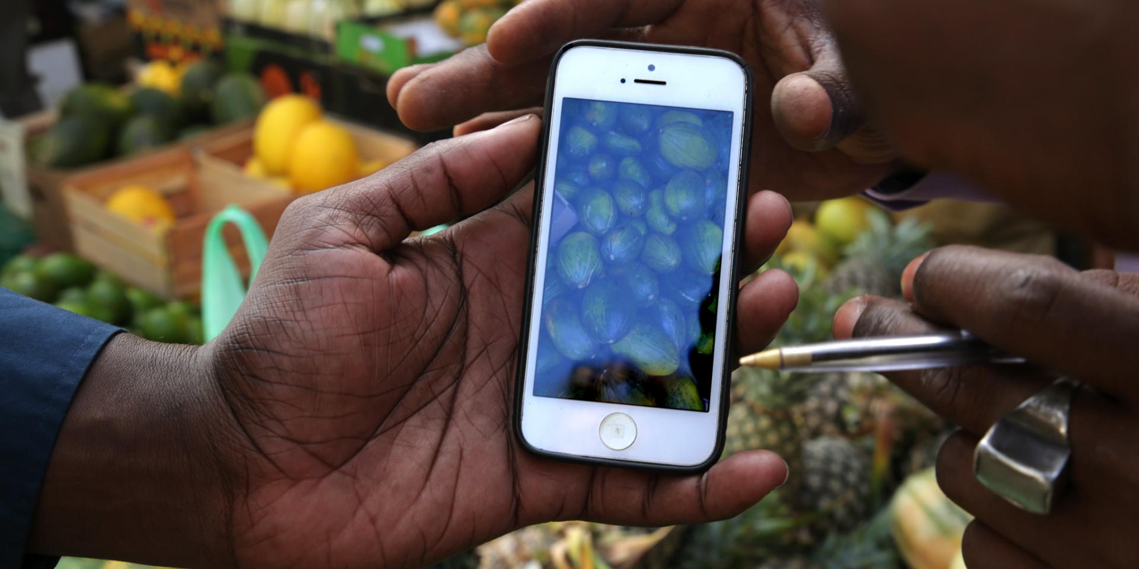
(1) Tell me how far into the scene the white iphone at <635, 255> sits, measured from the camera. [centimetres] Round it.
Solution: Around 35 cm.
(2) Distance of the silver ballpoint pen at <881, 354> relative to the white iphone at <635, 255>? [centimetres] Round it.
Solution: Around 10 cm.
(3) What depth would a depth sensor at the camera report for the surface at <684, 425>? [centimetres] Round it.
Solution: Around 34 cm.
(4) Who's farther from the camera here, the black phone case at <533, 252> or the silver ballpoint pen at <881, 354>?
Solution: The black phone case.
(5) Compared with the surface at <832, 355>, is the surface at <692, 213> closer to the camera? (yes/no)
Solution: No.
(6) Find the distance between the surface at <1007, 386> and the camera. [centimetres] Round it.
Solution: Around 28 cm.
